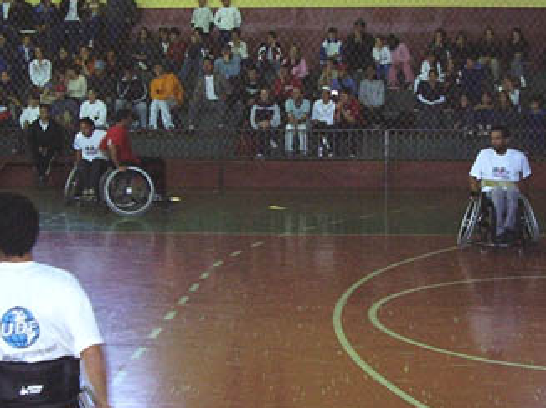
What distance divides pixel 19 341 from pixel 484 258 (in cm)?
653

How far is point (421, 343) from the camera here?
261 inches

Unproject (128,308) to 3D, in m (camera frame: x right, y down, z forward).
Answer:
(-1.01, 0.73, 7.60)

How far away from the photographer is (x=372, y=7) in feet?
58.7

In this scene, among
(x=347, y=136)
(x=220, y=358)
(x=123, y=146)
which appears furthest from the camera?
(x=347, y=136)

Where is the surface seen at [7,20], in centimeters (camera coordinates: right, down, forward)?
(-430, -297, 1745)

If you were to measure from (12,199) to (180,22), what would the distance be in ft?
48.5

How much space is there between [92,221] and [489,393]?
712 cm

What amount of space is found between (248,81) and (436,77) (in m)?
2.77

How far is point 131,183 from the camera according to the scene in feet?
41.4

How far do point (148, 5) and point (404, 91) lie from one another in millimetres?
4818

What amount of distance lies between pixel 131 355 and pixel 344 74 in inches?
403

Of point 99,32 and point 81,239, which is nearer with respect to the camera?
point 81,239

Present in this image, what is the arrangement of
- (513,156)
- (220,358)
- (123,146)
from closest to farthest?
(220,358), (513,156), (123,146)

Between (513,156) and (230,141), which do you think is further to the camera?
(230,141)

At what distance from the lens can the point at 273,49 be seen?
1680 centimetres

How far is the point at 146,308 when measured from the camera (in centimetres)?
760

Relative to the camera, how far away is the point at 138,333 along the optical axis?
686 centimetres

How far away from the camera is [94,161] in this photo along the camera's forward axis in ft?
42.6

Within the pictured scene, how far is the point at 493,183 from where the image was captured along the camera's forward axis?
991 centimetres

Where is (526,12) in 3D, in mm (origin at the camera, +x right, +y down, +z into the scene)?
(4187, -3164, 17733)

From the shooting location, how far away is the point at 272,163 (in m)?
15.5

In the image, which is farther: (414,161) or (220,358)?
(414,161)
